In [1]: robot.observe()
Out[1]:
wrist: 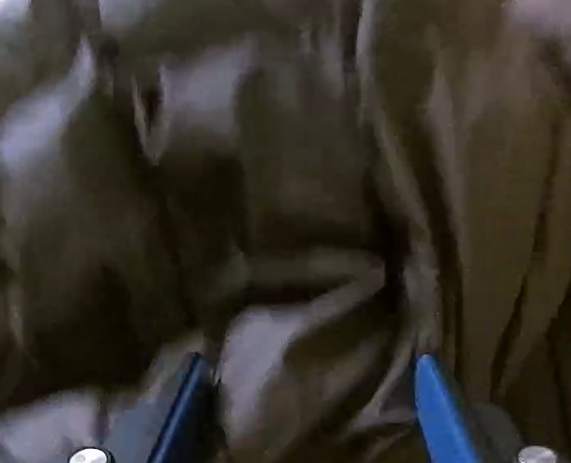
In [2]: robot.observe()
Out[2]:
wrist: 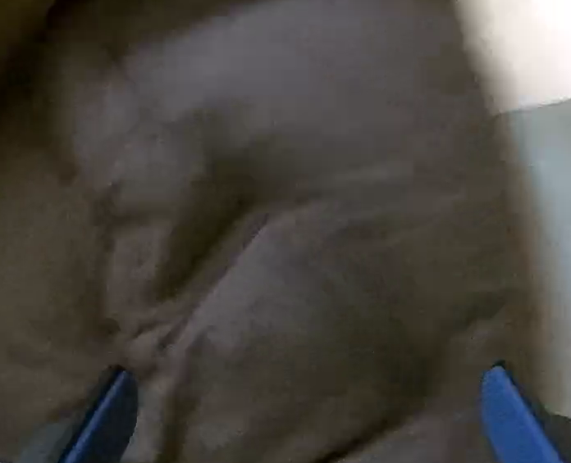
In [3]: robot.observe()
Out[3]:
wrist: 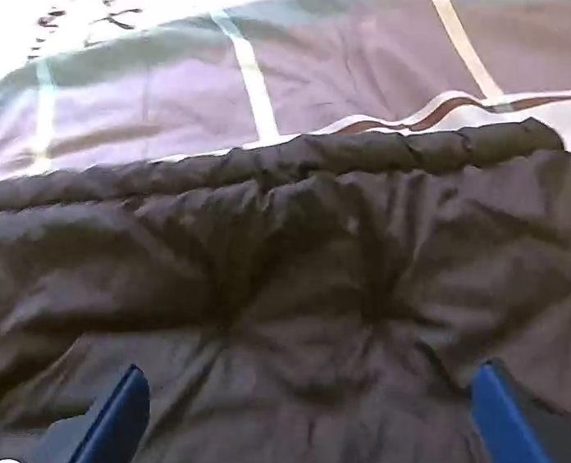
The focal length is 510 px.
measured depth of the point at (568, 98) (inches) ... 14.0
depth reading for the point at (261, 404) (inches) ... 6.3
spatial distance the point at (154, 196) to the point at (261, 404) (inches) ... 3.8
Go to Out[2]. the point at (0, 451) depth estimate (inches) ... 6.7
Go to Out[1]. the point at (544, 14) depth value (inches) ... 7.2
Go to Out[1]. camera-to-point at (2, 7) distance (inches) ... 6.9
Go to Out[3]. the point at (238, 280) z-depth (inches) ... 7.4
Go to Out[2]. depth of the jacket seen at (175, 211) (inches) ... 6.7
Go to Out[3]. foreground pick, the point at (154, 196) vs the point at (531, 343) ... point at (531, 343)
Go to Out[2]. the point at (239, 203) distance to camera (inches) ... 6.8
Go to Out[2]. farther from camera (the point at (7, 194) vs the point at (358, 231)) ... point at (7, 194)
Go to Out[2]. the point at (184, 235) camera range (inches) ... 6.7
